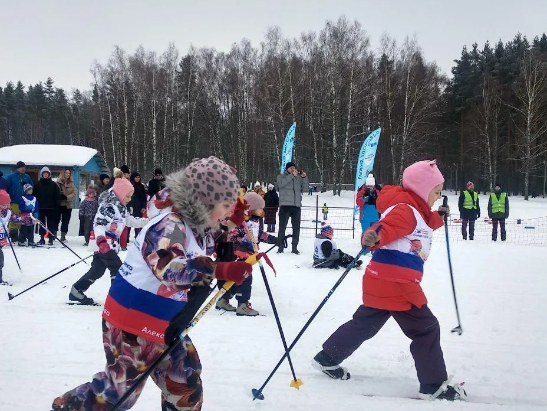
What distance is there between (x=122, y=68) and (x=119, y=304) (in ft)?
96.3

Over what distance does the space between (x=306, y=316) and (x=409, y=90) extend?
86.6 feet

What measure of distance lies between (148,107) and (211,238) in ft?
92.4

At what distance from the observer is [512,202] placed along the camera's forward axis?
92.7 feet

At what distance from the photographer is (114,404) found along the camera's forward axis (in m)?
2.02

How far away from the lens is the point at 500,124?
34269mm

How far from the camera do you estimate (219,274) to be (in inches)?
70.2

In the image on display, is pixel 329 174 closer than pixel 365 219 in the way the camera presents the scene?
No

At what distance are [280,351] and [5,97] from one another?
5841cm

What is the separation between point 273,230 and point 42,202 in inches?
268

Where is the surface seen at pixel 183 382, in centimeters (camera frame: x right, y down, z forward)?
(-41, 80, 206)

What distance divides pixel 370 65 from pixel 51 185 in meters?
22.6

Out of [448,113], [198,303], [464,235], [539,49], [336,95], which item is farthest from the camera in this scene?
[448,113]

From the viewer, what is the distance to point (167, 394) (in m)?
2.08

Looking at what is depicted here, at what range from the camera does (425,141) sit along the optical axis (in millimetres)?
30547

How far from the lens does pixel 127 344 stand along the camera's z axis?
79.1 inches

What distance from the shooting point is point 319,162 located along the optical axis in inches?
1205

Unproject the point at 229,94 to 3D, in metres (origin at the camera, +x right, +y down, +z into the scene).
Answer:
(-2.95, -7.39, 30.92)

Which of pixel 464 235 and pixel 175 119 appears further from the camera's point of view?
pixel 175 119

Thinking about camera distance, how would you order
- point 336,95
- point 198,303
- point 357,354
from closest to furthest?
1. point 198,303
2. point 357,354
3. point 336,95

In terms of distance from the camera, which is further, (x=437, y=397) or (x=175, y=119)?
(x=175, y=119)

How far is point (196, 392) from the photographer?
2.10 meters

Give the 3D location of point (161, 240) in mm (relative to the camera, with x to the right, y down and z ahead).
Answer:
(-451, 141, 1833)
